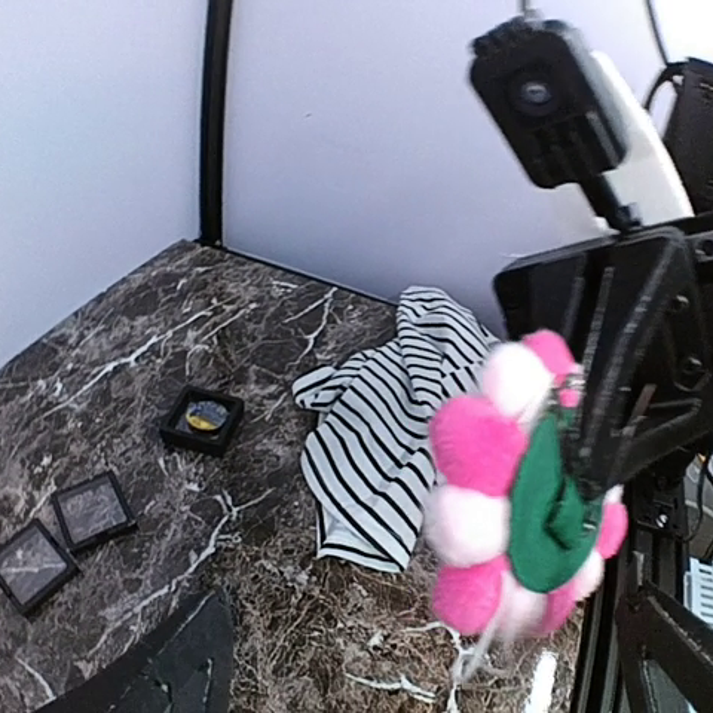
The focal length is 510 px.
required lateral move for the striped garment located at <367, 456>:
left
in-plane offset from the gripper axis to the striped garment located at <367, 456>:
left: 42 mm, then down: 204 mm
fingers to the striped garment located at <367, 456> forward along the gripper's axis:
344 mm
